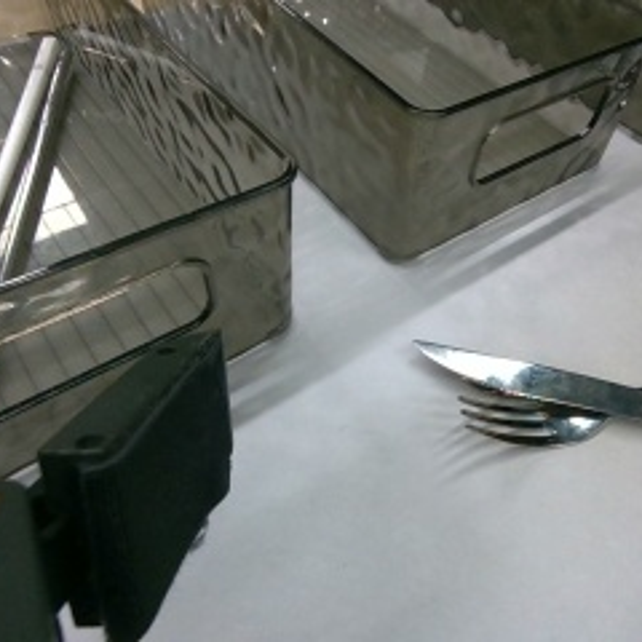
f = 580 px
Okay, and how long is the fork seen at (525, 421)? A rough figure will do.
51 millimetres
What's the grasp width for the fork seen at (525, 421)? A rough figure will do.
17 millimetres
